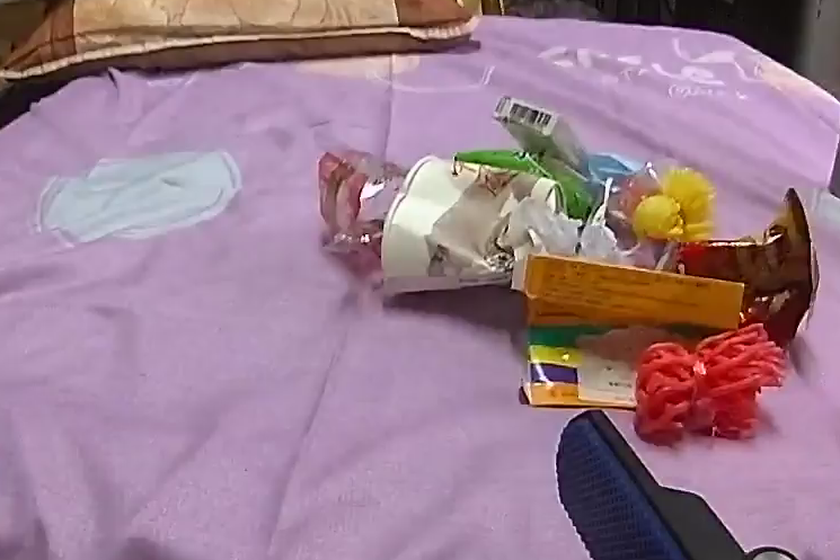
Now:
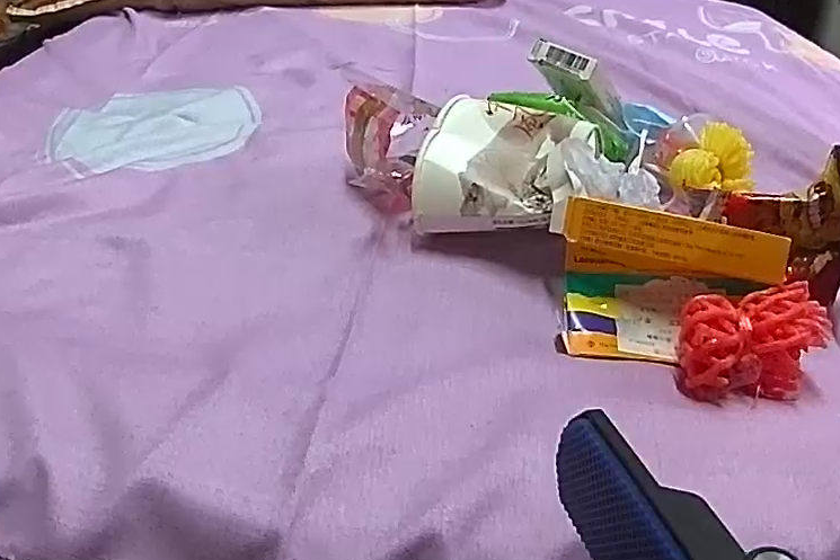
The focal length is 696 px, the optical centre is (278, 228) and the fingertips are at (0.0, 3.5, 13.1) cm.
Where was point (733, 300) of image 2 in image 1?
[689, 346]
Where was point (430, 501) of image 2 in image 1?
[396, 550]
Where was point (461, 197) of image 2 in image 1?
[427, 259]
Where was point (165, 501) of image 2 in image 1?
[154, 555]
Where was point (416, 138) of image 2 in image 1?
[385, 200]
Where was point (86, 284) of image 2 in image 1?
[77, 352]
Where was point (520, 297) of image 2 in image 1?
[486, 351]
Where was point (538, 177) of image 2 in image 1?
[500, 236]
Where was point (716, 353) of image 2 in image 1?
[670, 399]
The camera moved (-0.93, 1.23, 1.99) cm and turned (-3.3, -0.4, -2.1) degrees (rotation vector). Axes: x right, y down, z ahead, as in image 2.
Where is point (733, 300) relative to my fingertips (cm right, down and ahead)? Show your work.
Match in image 1: (689, 346)
Lens distortion: too large to triangulate
Depth ≈ 24.0 cm
Right of the camera ≈ 18.6 cm
Down from the camera ≈ 3.0 cm
From the fingertips = (right, down, depth) - fingertips = (18.6, 3.0, 24.0) - (0.0, 3.5, 13.1) = (18.6, -0.5, 10.9) cm
If I closed now, would that point be between the fingertips? no
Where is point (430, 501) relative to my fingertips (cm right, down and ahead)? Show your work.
Match in image 1: (396, 550)
Lens distortion: large, but it mostly cancels out here
Without the rotation = (396, 550) rotated by (3.3, 0.4, 2.1) degrees = (387, 507)
Shift in x = 387 - 430 = -43 px
Pixels from centre = 387 - 278 = 109 px
Depth = (focal length × move right - pixels from centre × move ahead) / shift = (696 × (-0.93) - 109 × 1.99) / (-43) = (-647.28 - 216.91) / (-43) = -864.19 / (-43) = 20.1 cm
Right of the camera ≈ 4.7 cm
Down from the camera ≈ 8.5 cm
From the fingertips = (right, down, depth) - fingertips = (4.7, 8.5, 20.1) - (0.0, 3.5, 13.1) = (4.7, 5.0, 7.0) cm
If I closed now, would that point be between the fingertips? no
